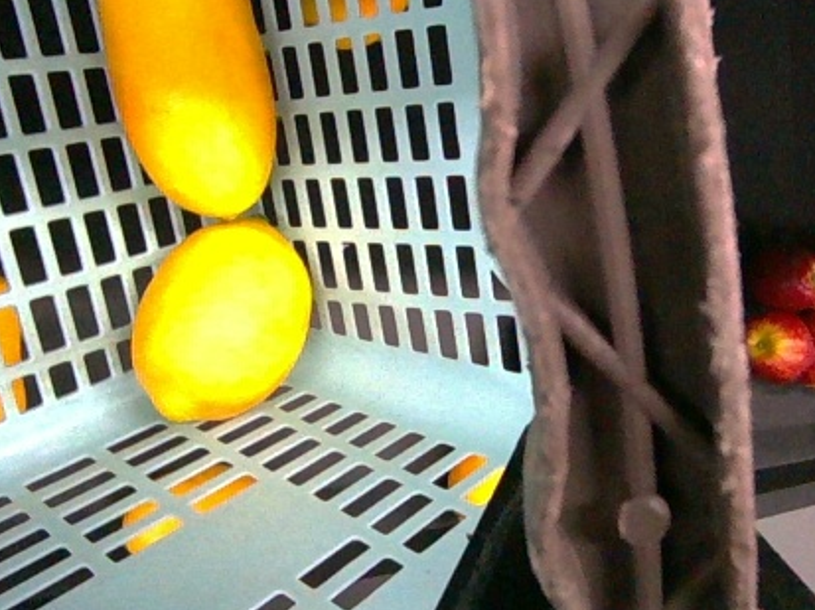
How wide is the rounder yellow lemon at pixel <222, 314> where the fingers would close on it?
approximately 7 cm
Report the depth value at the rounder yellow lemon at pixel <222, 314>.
approximately 28 cm
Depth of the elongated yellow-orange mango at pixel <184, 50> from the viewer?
approximately 26 cm
